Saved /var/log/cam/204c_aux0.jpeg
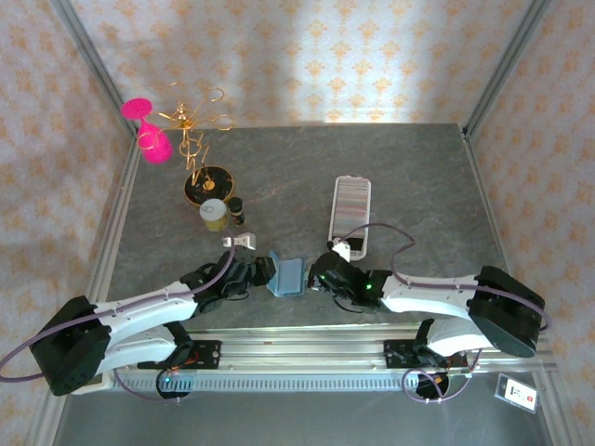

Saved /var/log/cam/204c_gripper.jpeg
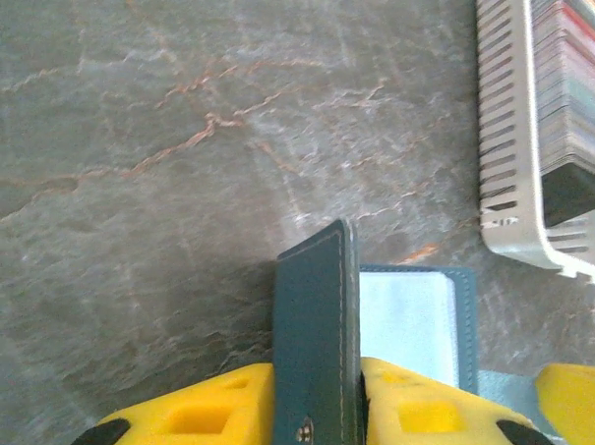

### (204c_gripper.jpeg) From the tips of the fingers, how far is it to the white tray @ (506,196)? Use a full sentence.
The distance from the fingertips to the white tray @ (506,196) is 182 mm.

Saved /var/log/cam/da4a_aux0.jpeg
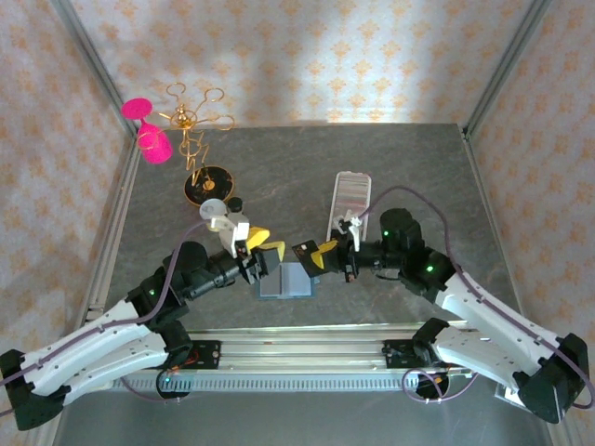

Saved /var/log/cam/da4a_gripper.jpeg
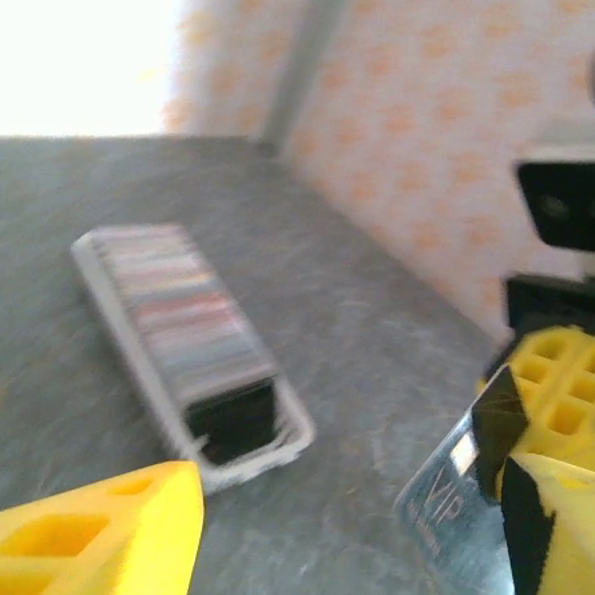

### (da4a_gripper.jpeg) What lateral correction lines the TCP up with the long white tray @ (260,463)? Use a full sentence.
The TCP must translate sideways to align with the long white tray @ (260,463), by 65 mm left.

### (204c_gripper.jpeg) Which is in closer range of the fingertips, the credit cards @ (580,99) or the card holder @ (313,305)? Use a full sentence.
The hand is nearer to either the credit cards @ (580,99) or the card holder @ (313,305), and that one is the card holder.

